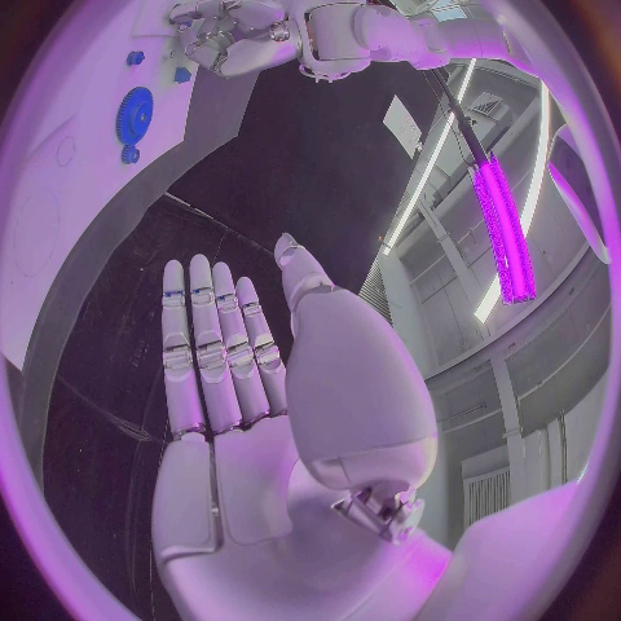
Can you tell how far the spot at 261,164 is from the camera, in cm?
Roughly 79.3cm from the viewpoint.
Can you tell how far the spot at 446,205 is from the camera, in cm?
Roughly 213.0cm from the viewpoint.
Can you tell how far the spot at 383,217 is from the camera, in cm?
Roughly 108.3cm from the viewpoint.
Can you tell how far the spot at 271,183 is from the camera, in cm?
Roughly 85.1cm from the viewpoint.
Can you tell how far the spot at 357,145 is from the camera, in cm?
Roughly 82.8cm from the viewpoint.
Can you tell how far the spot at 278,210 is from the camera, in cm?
Roughly 93.0cm from the viewpoint.
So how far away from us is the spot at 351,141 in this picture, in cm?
Looks like 81.3cm.
